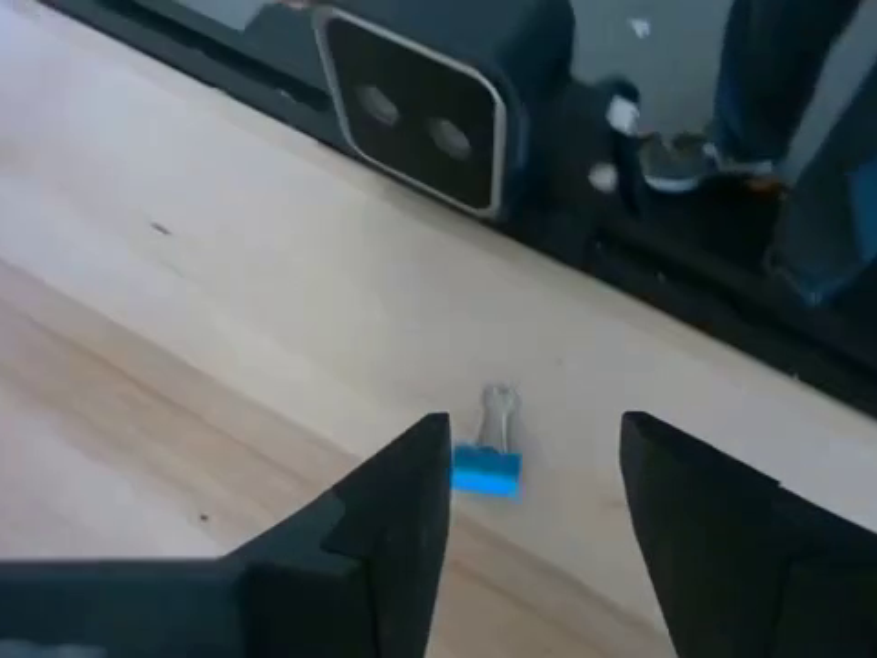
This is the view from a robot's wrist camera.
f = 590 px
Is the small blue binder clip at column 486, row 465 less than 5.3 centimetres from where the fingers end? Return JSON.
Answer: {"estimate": true}
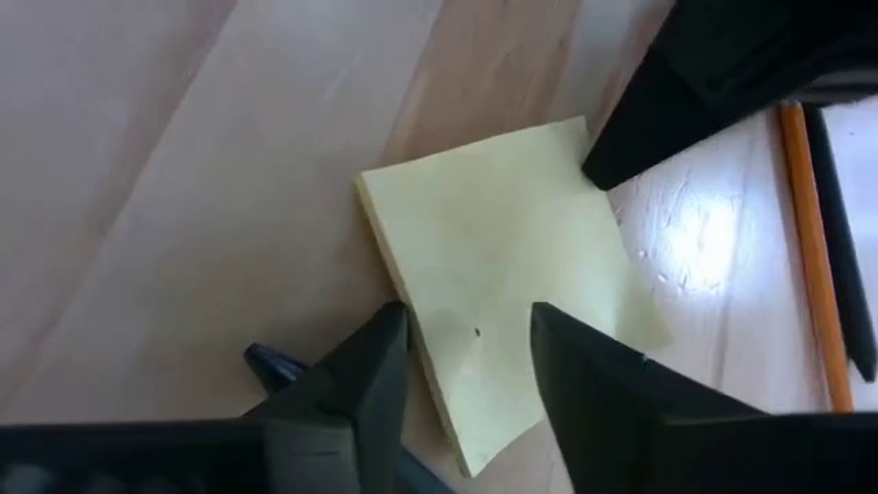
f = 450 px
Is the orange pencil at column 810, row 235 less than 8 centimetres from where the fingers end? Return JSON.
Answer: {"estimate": false}
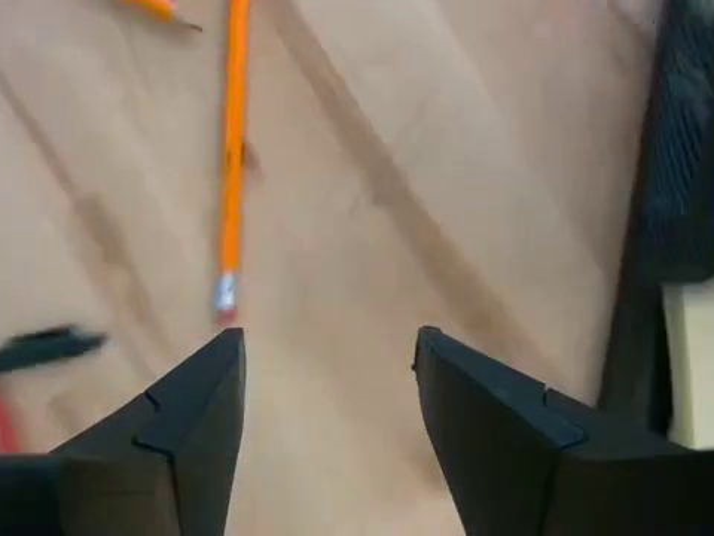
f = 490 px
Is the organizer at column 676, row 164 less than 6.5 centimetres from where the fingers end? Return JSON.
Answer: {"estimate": false}
